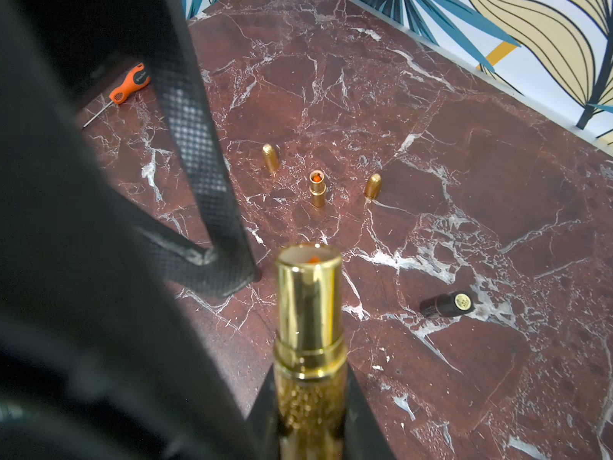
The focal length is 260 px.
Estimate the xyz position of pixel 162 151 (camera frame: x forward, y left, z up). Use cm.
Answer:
(39.3, 21.9, 11.1)

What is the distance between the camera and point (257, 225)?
340 mm

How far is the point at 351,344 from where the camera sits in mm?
285

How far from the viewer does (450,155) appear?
35.2 cm

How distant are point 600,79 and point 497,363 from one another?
0.360 m

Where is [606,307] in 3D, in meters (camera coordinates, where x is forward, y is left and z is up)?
(0.277, -0.323, -0.078)

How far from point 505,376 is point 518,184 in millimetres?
217

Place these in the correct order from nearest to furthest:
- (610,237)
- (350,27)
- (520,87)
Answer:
(610,237)
(520,87)
(350,27)

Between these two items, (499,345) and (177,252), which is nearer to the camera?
(177,252)

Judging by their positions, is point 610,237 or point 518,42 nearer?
point 610,237

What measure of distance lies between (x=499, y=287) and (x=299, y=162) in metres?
0.283

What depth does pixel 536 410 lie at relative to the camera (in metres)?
0.253

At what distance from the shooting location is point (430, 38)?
448 mm

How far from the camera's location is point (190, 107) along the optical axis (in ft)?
0.204

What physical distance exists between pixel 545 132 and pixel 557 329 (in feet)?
0.806

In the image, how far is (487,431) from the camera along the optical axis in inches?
9.85

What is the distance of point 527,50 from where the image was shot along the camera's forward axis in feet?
1.179

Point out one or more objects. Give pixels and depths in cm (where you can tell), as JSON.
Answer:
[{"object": "orange screwdriver", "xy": [130, 83]}, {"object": "uncapped gold lipstick", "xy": [317, 187], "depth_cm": 29.7}]
